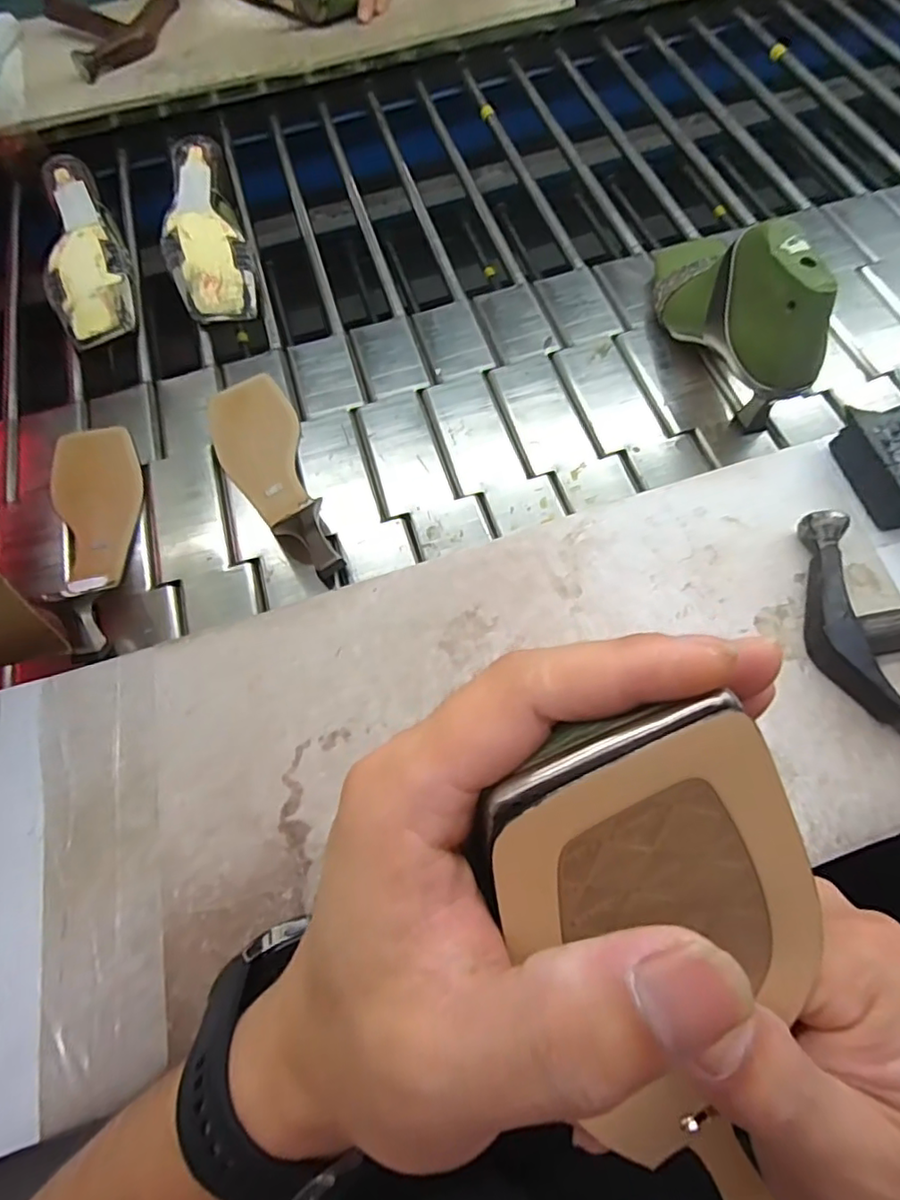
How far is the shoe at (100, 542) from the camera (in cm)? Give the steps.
Opposite edges: (101, 429), (86, 658)
Real size parallel to the image plane ≈ 18.2 cm
Size in the image = √((101 - 86)² + (658 - 429)²) = 229 px
Focal length ≈ 600 px
Distance = focal length × real size / size in the image = 600 × 18.2 / 229 = 47.7 cm
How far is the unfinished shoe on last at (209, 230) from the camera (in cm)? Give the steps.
Opposite edges: (175, 142), (229, 322)
Real size parallel to the image plane ≈ 19.3 cm
Size in the image = √((229 - 175)² + (322 - 142)²) = 188 px
Distance = focal length × real size / size in the image = 600 × 19.3 / 188 = 61.6 cm
